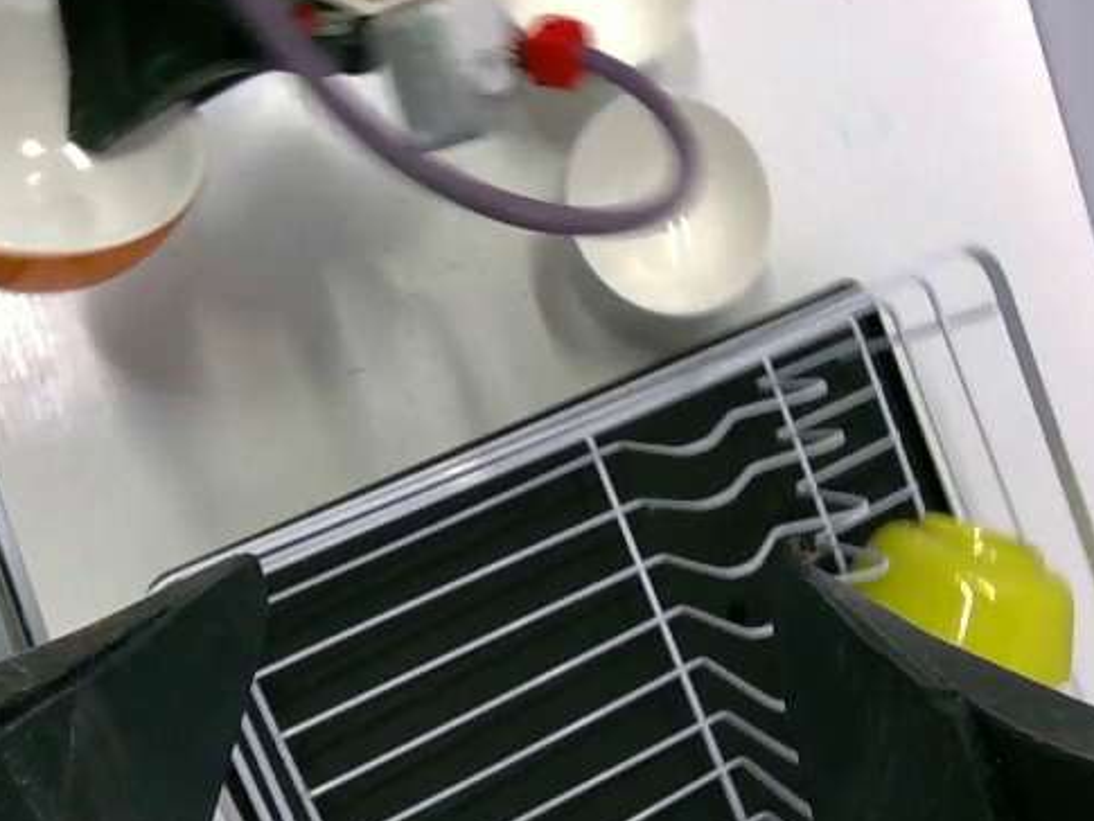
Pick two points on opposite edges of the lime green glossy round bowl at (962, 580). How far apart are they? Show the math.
Physical size ~ 9.8 cm
Edges: (871, 540), (1072, 632)
Apparent size = sqrt((1072 - 871)**2 + (632 - 540)**2) = 221 px
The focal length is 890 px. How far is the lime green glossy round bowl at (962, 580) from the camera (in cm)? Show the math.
Distance from the camera = focal length * physical size / apparent size = 890 * 9.8 / 221 = 39.5 cm
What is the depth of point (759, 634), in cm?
46.7
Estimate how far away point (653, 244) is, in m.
0.494
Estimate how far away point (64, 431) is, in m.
0.429
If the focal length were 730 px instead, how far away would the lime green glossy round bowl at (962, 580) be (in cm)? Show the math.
Distance from the camera = focal length * physical size / apparent size = 730 * 9.8 / 221 = 32.4 cm
